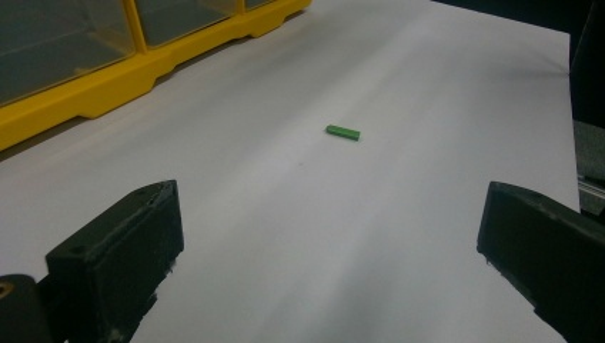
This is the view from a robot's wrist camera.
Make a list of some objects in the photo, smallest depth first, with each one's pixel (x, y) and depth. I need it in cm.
1. yellow storage bin: [60, 60]; 20.3 cm
2. green rectangular block: [336, 130]; 23.5 cm

